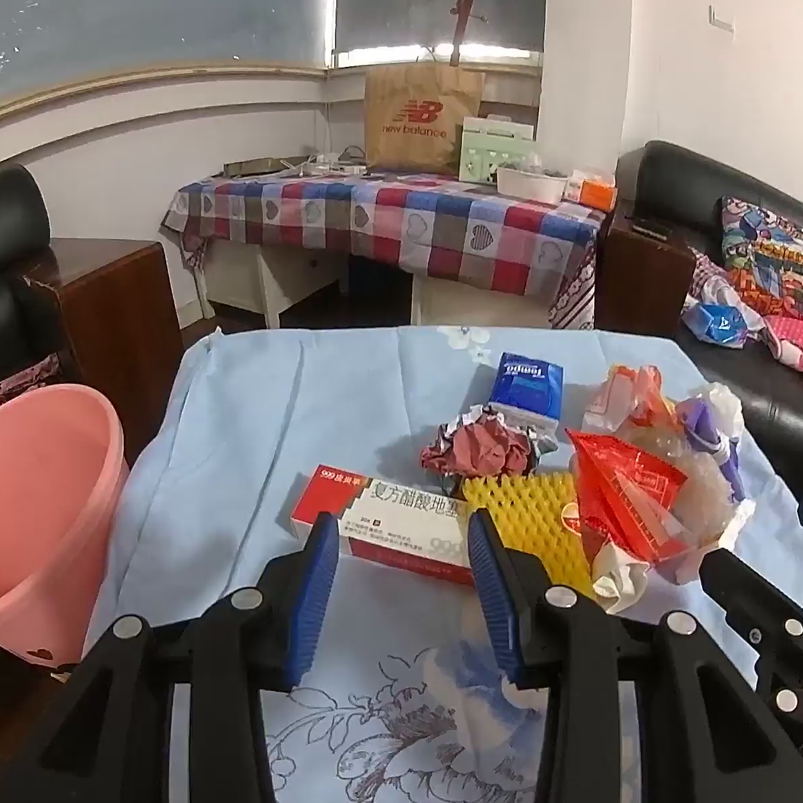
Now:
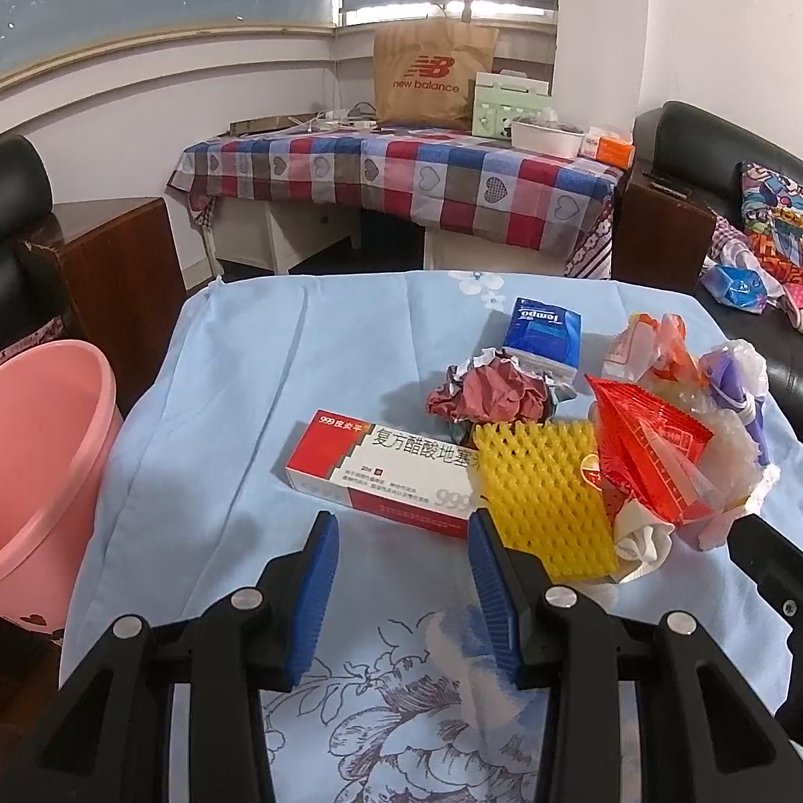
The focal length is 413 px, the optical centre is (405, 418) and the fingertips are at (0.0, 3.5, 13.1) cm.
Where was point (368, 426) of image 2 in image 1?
[366, 480]
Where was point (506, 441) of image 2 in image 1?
[493, 493]
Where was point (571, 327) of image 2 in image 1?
[554, 380]
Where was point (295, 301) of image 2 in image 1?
[292, 355]
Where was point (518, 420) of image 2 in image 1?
[504, 473]
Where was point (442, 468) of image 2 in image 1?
[434, 518]
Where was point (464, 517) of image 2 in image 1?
[455, 562]
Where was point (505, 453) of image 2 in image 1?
[492, 504]
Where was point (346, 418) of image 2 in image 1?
[345, 473]
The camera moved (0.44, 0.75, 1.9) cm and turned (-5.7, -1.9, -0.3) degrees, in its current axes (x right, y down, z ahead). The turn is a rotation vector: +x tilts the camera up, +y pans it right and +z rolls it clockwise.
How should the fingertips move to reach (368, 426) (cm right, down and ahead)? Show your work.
In image 1: (366, 480)
Lens distortion: too large to triangulate
Depth ≈ 21.1 cm
Right of the camera = (x - centre x) · depth / focal length = (368 - 405) · 21.1 / 413 = -1.9 cm
Down from the camera = (y - centre y) · depth / focal length = (426 - 418) · 21.1 / 413 = 0.4 cm
From the fingertips = (right, down, depth) - fingertips = (-1.9, 0.4, 21.1) - (0.0, 3.5, 13.1) = (-1.9, -3.1, 8.0) cm
If I closed now, would that point be between the fingertips? no
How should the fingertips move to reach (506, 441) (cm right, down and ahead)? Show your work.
In image 1: (493, 493)
Lens distortion: too large to triangulate
Depth ≈ 19.1 cm
Right of the camera = (x - centre x) · depth / focal length = (506 - 405) · 19.1 / 413 = 4.7 cm
Down from the camera = (y - centre y) · depth / focal length = (441 - 418) · 19.1 / 413 = 1.1 cm
From the fingertips = (right, down, depth) - fingertips = (4.7, 1.1, 19.1) - (0.0, 3.5, 13.1) = (4.7, -2.4, 6.0) cm
If I closed now, would that point be between the fingertips? no
